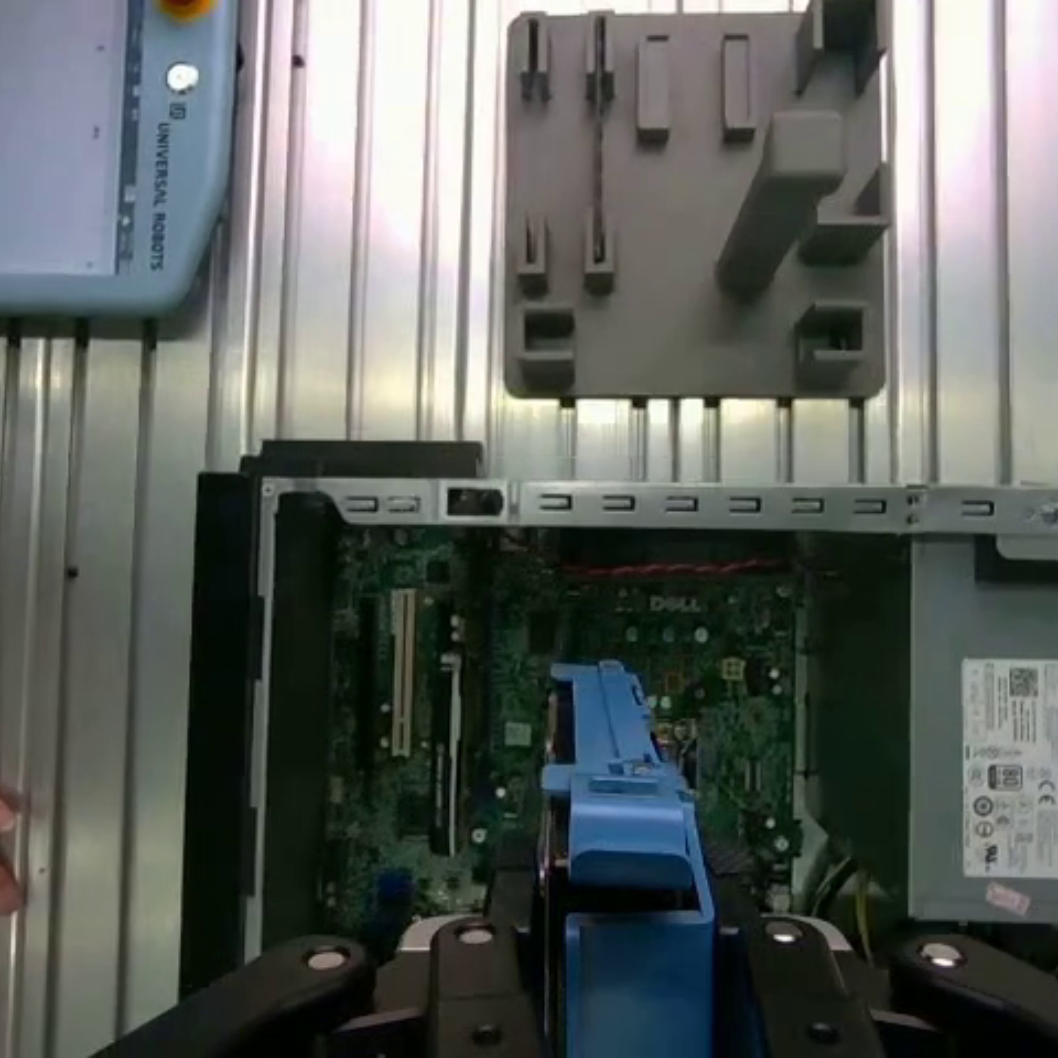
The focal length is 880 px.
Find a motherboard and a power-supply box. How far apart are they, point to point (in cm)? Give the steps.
Motherboard: at (521, 706), depth ≈ 46.0 cm
Power-supply box: at (1015, 752), depth ≈ 31.3 cm
Difference in the image plane ≈ 18.4 cm
Depth difference = 46.0 - 31.3 = 14.7 cm
Straight-line distance = √(difference in the image plane² + depth difference²) = √(18.4² + 14.7²) = 23.6 cm
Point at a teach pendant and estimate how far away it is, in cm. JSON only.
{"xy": [36, 155], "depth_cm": 46.9}
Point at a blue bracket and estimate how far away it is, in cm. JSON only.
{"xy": [618, 805], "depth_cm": 13.6}
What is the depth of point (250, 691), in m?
0.311
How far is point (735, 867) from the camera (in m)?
0.144
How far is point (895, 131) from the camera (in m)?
0.488
